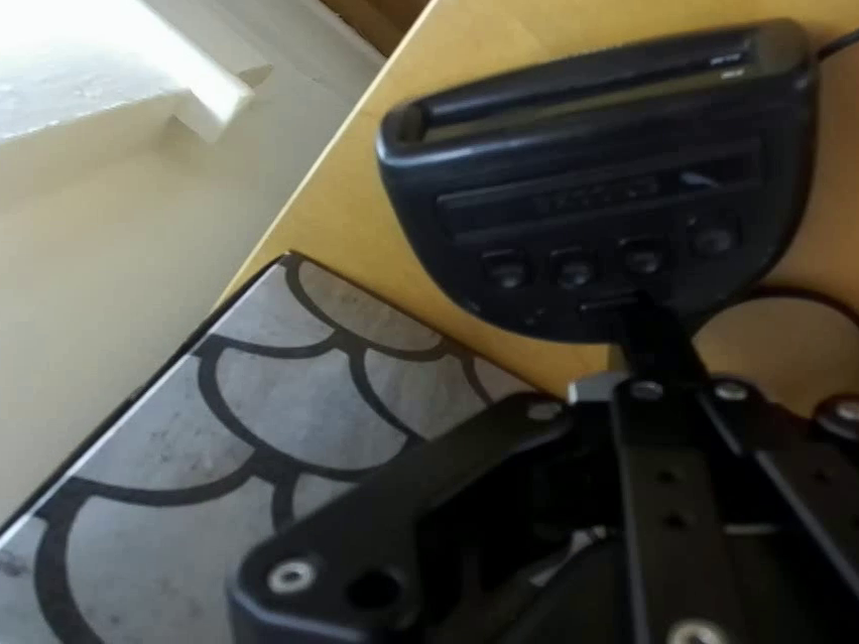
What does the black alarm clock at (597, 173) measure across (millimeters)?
56 mm
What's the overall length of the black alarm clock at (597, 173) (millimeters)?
87 mm
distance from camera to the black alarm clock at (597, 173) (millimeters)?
154 mm
